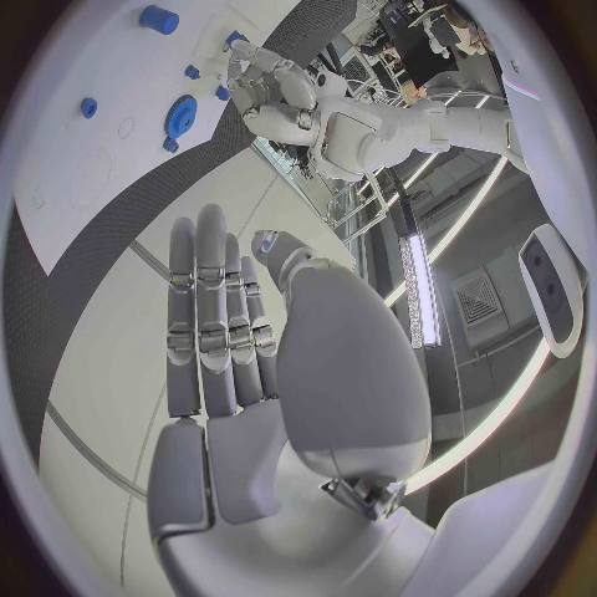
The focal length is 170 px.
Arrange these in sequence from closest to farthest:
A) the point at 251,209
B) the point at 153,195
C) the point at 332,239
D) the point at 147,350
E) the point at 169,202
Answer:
the point at 153,195 → the point at 169,202 → the point at 147,350 → the point at 251,209 → the point at 332,239

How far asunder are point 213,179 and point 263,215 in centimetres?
46.7

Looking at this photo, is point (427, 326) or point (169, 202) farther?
point (427, 326)

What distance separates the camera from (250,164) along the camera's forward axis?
4.007ft

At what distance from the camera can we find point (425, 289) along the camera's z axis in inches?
19.44

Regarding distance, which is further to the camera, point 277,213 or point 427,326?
point 277,213

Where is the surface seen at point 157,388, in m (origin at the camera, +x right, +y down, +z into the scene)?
(-0.943, 0.498, 0.875)

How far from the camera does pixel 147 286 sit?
0.884 m

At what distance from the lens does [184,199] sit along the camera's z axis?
3.281 feet

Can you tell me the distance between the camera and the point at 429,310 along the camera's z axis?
47.2 centimetres

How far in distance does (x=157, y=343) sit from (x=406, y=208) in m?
1.554

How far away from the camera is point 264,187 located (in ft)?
4.191

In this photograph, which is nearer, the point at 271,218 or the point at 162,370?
the point at 162,370

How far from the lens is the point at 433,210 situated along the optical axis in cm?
229.1

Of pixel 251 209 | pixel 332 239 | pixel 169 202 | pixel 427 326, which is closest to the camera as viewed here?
pixel 169 202

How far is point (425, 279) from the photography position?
0.498 meters

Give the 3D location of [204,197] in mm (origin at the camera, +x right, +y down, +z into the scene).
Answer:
(-662, -615, 1066)

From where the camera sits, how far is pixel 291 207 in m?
1.386

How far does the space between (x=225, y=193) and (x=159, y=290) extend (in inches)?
29.59

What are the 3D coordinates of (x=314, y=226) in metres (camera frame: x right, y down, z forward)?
(0.194, -0.532, 1.478)

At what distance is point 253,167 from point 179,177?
113.5 centimetres

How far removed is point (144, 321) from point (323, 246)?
1.530m

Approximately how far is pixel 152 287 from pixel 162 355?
0.376 meters
